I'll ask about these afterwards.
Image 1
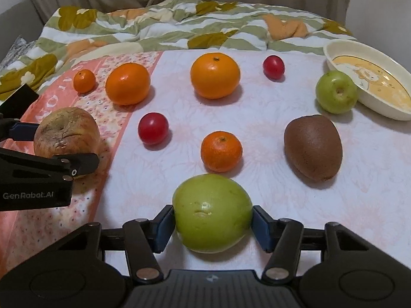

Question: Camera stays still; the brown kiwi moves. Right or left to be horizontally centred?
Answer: Left.

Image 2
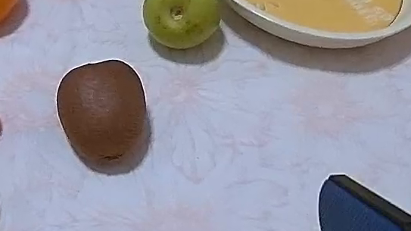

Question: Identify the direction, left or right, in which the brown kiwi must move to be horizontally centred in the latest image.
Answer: Right.

